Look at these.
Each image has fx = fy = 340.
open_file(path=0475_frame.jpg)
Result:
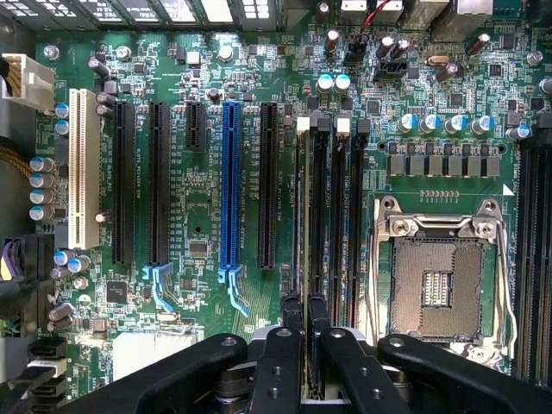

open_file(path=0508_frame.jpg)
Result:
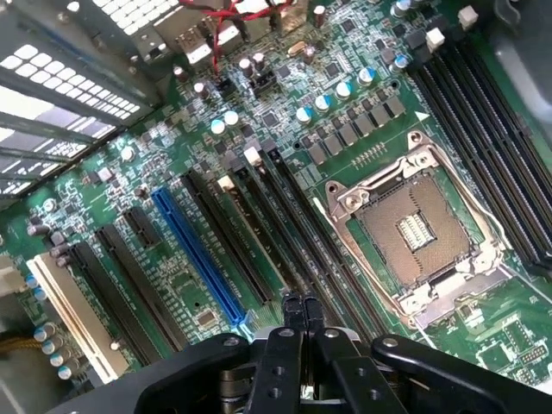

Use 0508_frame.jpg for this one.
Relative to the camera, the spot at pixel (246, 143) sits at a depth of 19.5 cm.
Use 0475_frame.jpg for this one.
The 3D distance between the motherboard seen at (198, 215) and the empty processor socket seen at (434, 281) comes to 13.8 cm.
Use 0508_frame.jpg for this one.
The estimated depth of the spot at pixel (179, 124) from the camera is 20.3 cm.
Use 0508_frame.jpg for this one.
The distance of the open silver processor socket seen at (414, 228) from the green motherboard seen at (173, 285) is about 14.9 cm.
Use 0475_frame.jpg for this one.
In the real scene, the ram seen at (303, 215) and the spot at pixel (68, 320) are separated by 14.9 cm, point to point.
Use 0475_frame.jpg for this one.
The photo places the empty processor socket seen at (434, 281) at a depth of 18.9 cm.
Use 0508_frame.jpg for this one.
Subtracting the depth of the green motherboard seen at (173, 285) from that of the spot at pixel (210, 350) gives -11.0 cm.
